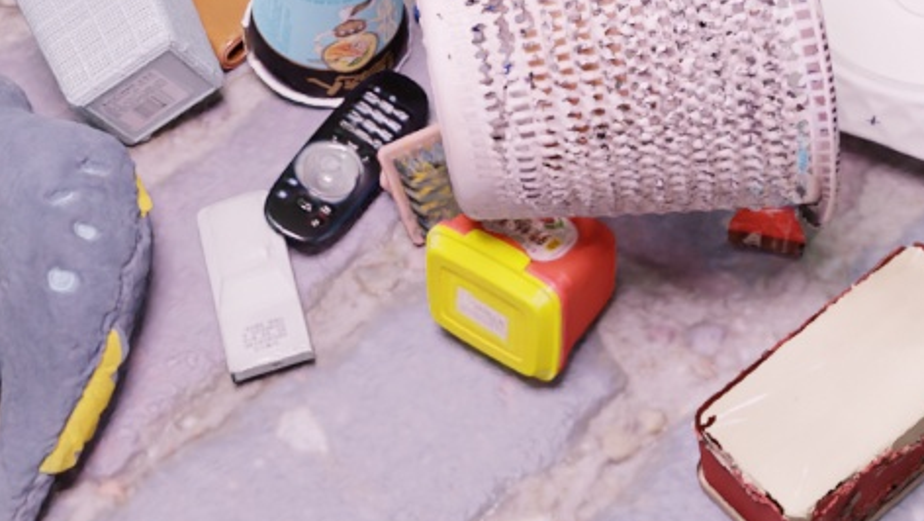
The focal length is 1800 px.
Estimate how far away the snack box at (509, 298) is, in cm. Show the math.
Opposite edges: (426, 293), (612, 293)
Real size ≈ 10.3 cm
Apparent size = 612 - 426 = 186 px
Depth = focal length * real size / apparent size = 1800 * 10.3 / 186 = 99.7 cm
